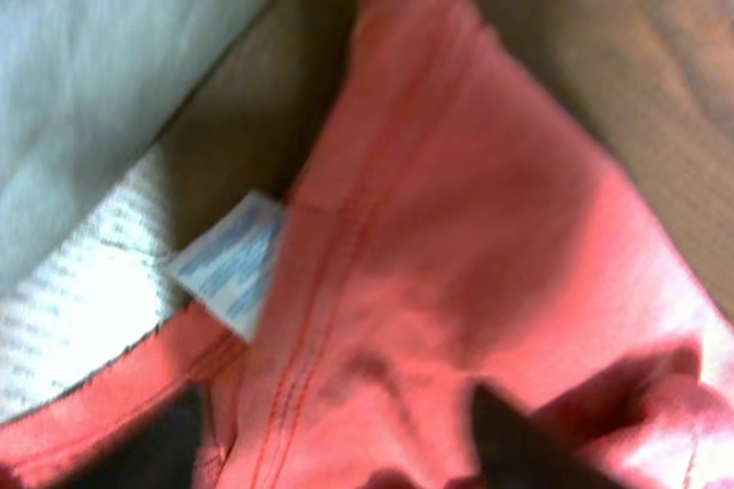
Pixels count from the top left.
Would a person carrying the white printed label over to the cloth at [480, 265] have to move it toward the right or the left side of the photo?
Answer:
right
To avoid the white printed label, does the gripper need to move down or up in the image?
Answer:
down
